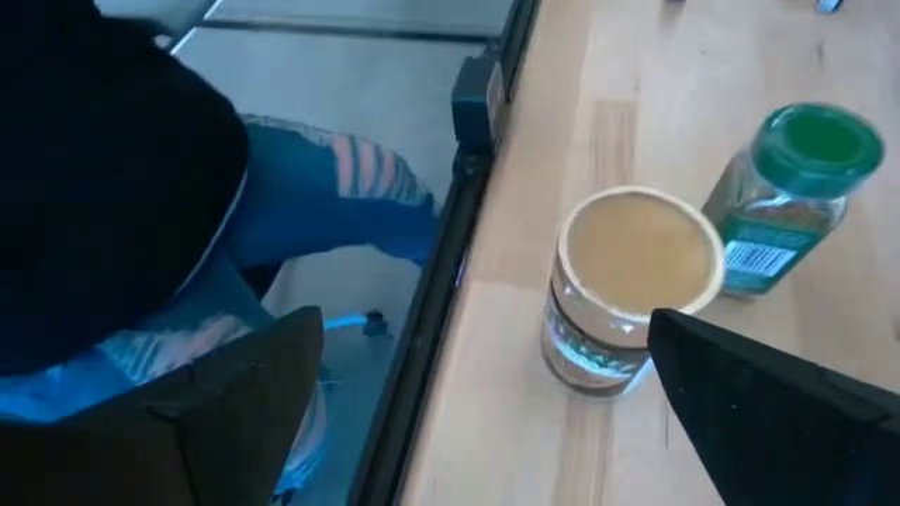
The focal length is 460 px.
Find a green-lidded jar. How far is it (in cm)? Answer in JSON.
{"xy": [788, 183], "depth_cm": 18.8}
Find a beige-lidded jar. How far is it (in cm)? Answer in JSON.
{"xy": [627, 287], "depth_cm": 15.9}
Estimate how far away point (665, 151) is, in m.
0.33
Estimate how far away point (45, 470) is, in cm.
4.1
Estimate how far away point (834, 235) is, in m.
0.28
